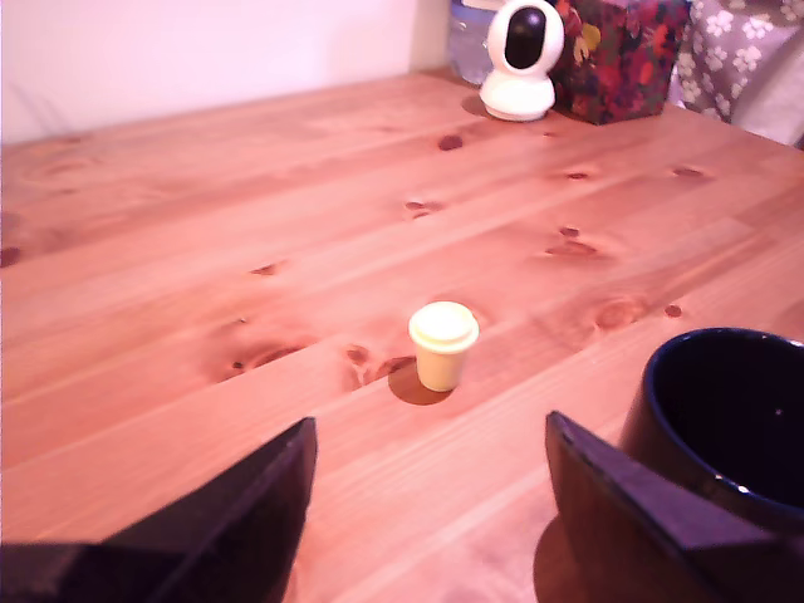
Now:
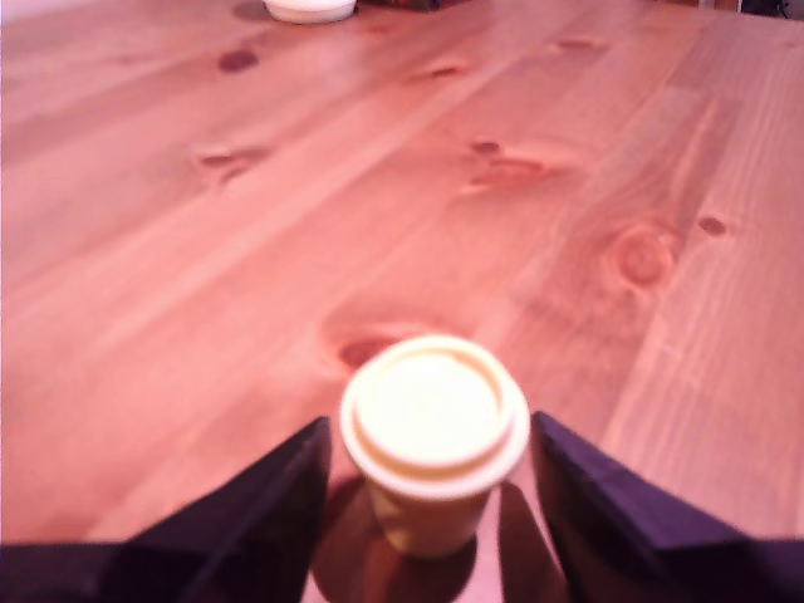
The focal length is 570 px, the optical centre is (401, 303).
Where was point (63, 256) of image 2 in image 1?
[331, 237]
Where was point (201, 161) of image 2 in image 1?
[406, 204]
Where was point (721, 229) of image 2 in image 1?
[677, 314]
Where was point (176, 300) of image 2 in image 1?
[372, 270]
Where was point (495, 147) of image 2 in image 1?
[575, 233]
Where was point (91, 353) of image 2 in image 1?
[333, 281]
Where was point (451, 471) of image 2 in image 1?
[437, 341]
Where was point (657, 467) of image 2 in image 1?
[544, 394]
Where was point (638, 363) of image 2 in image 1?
[569, 357]
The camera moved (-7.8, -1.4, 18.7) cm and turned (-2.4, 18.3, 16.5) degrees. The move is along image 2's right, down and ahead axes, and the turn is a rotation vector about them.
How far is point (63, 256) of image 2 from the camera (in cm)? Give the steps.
Match in image 1: (331, 237)
Lens distortion: small
Without the rotation = (331, 237) rotated by (2.4, -18.3, -16.5) degrees = (111, 258)
Disparity in x = 111 - 63 = 48 px
Pixels from centre = 111 - 401 = -290 px
Depth = (focal length * move right - pixels from centre * move ahead) / disparity = (570 * (-7.8) - (-290) * 18.7) / 48 = (-4446 - (-5423)) / 48 = 977 / 48 = 20.4 cm
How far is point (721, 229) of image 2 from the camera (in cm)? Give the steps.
Match in image 1: (677, 314)
Lens distortion: small
Without the rotation = (677, 314) rotated by (2.4, -18.3, -16.5) degrees = (468, 243)
Disparity in x = 468 - 721 = -253 px
Pixels from centre = 468 - 401 = 67 px
Depth = (focal length * move right - pixels from centre * move ahead) / disparity = (570 * (-7.8) - 67 * 18.7) / (-253) = (-4446 - 1252.9) / (-253) = -5698.9 / (-253) = 22.5 cm
